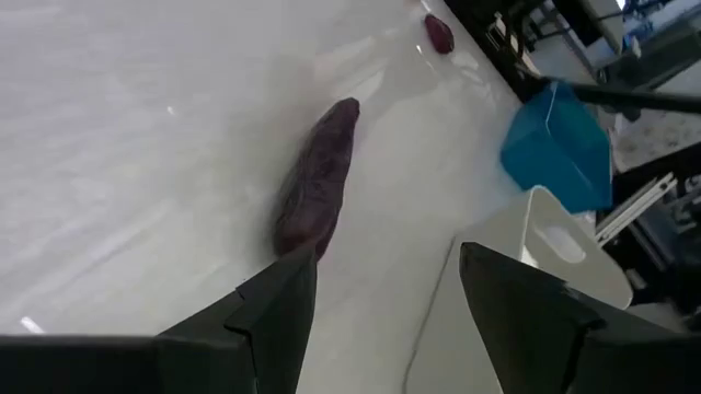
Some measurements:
How far is the eggplant at (x=317, y=178) from me, looking through this camera? Measure in m. Answer in JSON.
Answer: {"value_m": 0.211}
Check: the spot at (x=153, y=256) nearer than 0.1m to camera? Answer in JSON.
Answer: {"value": false}
Estimate how far from the lens the spot at (x=428, y=186) is. Measure in m. Answer in JSON.
Answer: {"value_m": 0.333}
At what distance from the camera does the spot at (x=284, y=166) appear? Measure in m. Answer in JSON.
Answer: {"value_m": 0.246}
Check which of the spot at (x=537, y=90) and the spot at (x=264, y=23) is farther from the camera. Answer in JSON.
Answer: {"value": "spot at (x=537, y=90)"}
Report the depth value at the spot at (x=328, y=54). Measure in m. Answer in JSON.
Answer: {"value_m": 0.321}
Is the spot at (x=429, y=21) less than 0.2m from the camera? Answer in JSON.
Answer: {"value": false}
From the spot at (x=328, y=54), how far is the eggplant at (x=317, y=178)? Measure in m. Answer in JSON.
Answer: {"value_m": 0.163}
